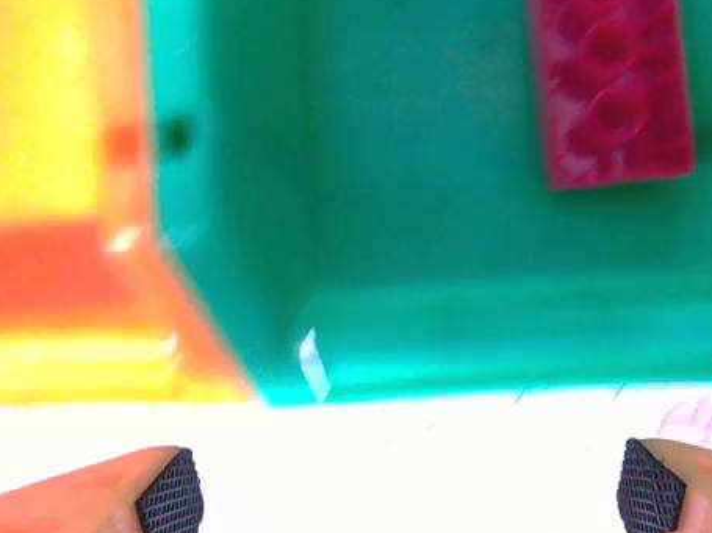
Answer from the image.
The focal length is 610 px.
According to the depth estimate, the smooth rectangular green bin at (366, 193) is 16.8 centimeters from the camera.
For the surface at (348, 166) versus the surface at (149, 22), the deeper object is the surface at (348, 166).
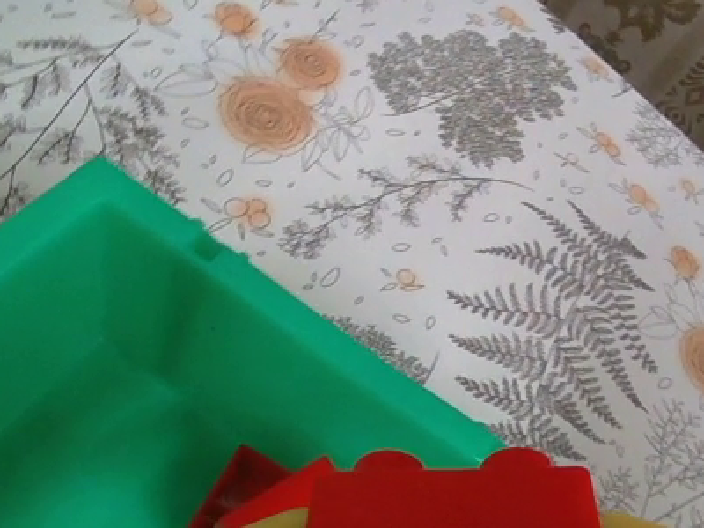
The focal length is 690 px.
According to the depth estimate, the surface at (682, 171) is 37.8 centimeters from the camera.
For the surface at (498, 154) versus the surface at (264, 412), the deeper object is the surface at (498, 154).
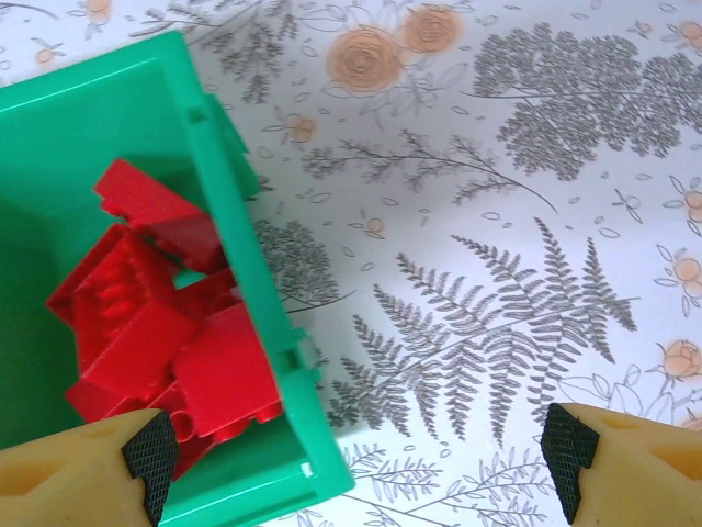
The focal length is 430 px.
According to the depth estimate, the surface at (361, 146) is 22.6 centimeters from the camera.
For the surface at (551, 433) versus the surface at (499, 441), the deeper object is the surface at (499, 441).
